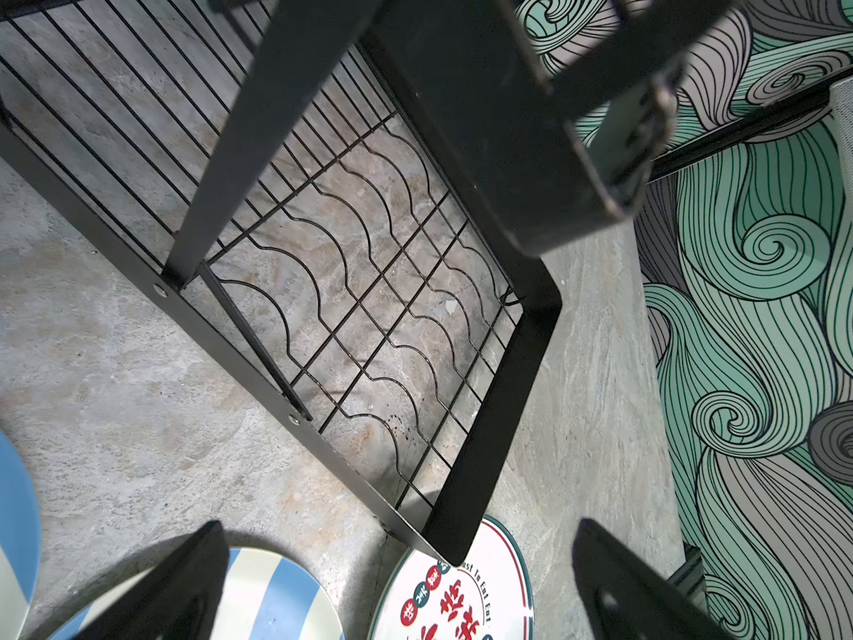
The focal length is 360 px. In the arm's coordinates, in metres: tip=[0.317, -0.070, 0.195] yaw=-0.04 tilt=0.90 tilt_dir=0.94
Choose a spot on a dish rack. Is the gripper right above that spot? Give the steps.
Dish rack: at (362, 298)
Going straight down, the gripper lands at: (242, 461)
Offset right in the image ≈ 0.076 m
Offset up in the image ≈ 0.116 m
Image right, in the arm's axes = (cos(yaw), sin(yaw)) = (cos(-0.04), sin(-0.04)) = (0.999, -0.040)
Image up, in the arm's axes = (-sin(yaw), cos(yaw)) = (0.040, 0.999)
Move = offset right × image right + offset up × image up = 0.076 × (0.999, -0.040) + 0.116 × (0.040, 0.999) = (0.081, 0.113) m
Target = tip + move = (0.317, -0.070) + (0.081, 0.113) = (0.398, 0.043) m
Distance to move = √(0.081² + 0.113²) = 0.139 m
Lined up (within 0.02 m)? 0.139 ≥ 0.02, so no
